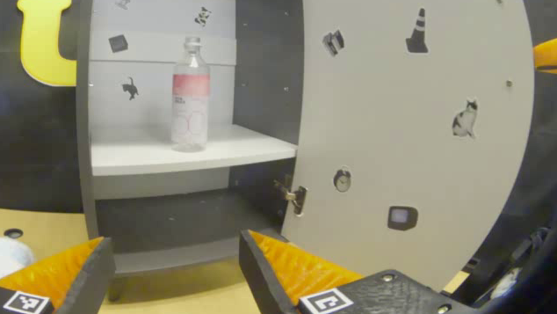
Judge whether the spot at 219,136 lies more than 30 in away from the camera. No.
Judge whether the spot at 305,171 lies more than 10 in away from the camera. Yes.
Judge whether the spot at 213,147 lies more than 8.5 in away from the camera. Yes.
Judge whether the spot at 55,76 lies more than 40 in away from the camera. No.
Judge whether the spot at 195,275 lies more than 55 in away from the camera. No.
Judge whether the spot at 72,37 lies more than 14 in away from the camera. Yes.
